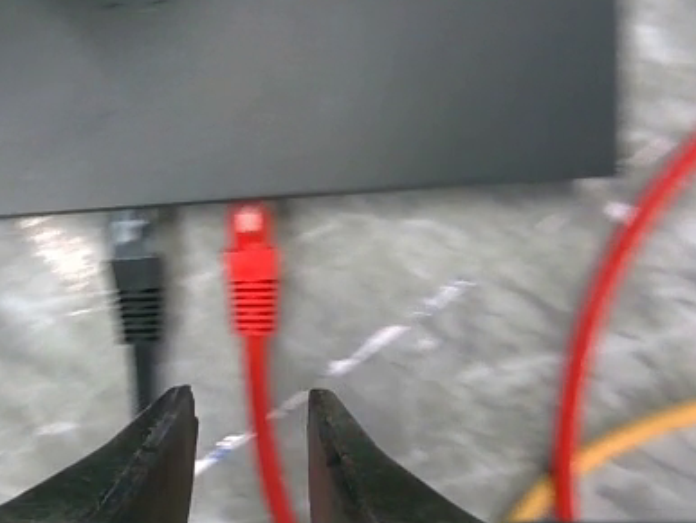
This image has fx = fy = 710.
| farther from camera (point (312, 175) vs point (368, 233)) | point (368, 233) |
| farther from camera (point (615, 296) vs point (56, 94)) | point (615, 296) |
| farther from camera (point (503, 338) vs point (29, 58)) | point (503, 338) |
